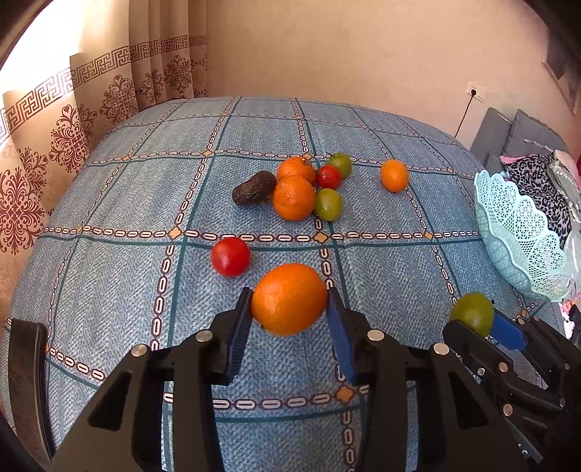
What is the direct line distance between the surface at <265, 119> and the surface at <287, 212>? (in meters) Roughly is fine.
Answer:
~0.22 m
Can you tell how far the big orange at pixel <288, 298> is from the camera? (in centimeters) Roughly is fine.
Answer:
10 cm from the camera.
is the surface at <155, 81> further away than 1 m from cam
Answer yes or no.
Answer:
no
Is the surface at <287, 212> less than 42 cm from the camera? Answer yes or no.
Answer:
yes
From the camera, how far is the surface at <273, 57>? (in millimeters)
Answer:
Estimated at 798 mm.
